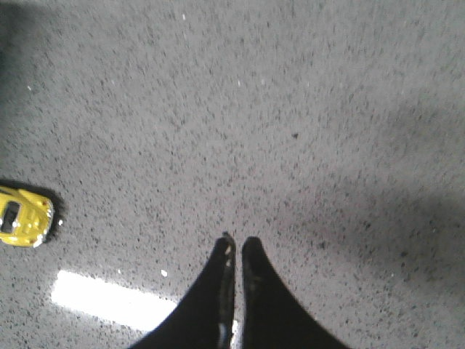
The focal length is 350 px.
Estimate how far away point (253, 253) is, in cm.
10.1
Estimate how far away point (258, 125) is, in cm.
31.2
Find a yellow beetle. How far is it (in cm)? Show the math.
Location: (26, 217)
Endpoints: (25, 246), (27, 190)
Size in pixels = sqrt((27 - 25)^2 + (246 - 190)^2) = 56 px
Real size ≈ 4.7 cm
Distance from the camera = focal length * real size / size in pixels = 350 * 4.7 / 56 = 29.4 cm
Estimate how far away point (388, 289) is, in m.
0.270
